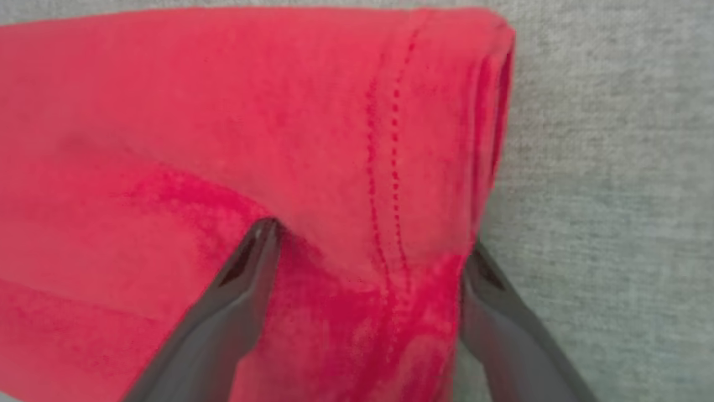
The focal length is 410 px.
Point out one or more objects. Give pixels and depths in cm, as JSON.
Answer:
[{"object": "hem", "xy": [397, 144], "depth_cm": 8.4}]

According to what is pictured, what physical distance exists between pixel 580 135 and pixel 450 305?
0.045 m

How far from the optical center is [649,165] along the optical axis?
0.263 feet

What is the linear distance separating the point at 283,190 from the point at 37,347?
133mm

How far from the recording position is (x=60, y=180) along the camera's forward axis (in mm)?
134

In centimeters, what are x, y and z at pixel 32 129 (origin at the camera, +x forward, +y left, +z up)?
(13.3, 11.0, 2.4)

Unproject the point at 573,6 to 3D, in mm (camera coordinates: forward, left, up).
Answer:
(82, -43, 39)

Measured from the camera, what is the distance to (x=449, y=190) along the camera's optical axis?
85 mm

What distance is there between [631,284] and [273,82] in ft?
0.286

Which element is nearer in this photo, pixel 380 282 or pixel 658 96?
pixel 658 96

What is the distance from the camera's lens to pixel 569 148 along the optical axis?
85 mm

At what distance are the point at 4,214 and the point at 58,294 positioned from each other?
36mm

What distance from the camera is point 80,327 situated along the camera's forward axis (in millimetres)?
146

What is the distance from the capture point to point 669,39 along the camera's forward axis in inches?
3.03

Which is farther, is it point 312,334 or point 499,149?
point 312,334

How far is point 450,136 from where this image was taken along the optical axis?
0.266 feet

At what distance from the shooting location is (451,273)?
94 mm

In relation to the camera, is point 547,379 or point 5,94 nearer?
point 547,379
